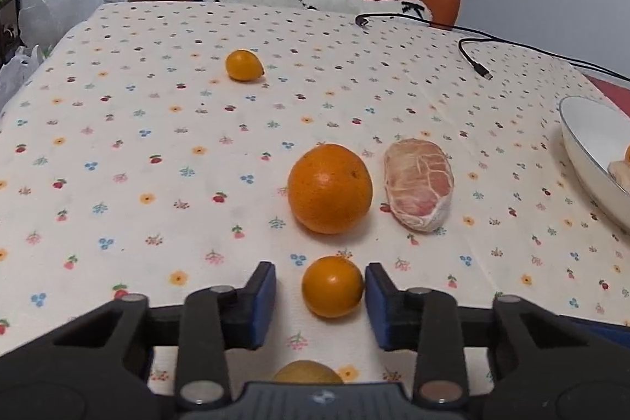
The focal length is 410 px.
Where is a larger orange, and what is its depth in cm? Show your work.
Pixel: (330, 184)
Edges: (298, 220), (360, 158)
Apparent span = √((360 − 298)² + (220 − 158)²) = 88 px
True span ≈ 4.1 cm
Distance = focal length × true span / apparent span = 410 × 4.1 / 88 = 19.1 cm
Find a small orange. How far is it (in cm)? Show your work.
Pixel: (330, 281)
Edges: (332, 255), (332, 317)
Apparent span = 317 − 255 = 62 px
True span ≈ 2.5 cm
Distance = focal length × true span / apparent span = 410 × 2.5 / 62 = 16.5 cm
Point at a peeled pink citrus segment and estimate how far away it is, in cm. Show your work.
Pixel: (419, 182)
Edges: (385, 186), (453, 184)
Apparent span = √((453 − 385)² + (186 − 184)²) = 68 px
True span ≈ 3.8 cm
Distance = focal length × true span / apparent span = 410 × 3.8 / 68 = 22.9 cm
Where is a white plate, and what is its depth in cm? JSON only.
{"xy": [599, 135], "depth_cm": 34.5}
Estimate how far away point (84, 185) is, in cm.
18.8
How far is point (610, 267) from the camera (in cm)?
22.0
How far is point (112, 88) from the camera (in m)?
0.260
